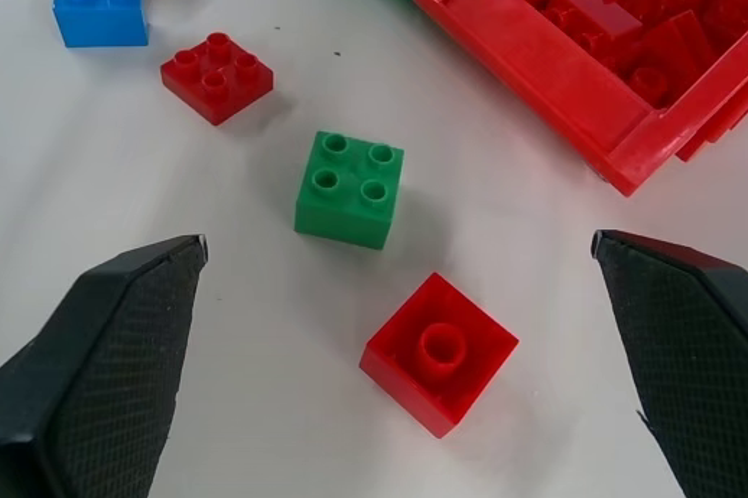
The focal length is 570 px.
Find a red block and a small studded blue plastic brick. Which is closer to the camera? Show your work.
Red block: at (439, 350), depth ≈ 16.2 cm
Small studded blue plastic brick: at (97, 15), depth ≈ 22.1 cm
Depths: 16.2 < 22.1
Closer to the camera: red block
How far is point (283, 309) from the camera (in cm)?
18.9
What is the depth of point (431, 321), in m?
0.17
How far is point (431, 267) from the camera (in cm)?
20.4
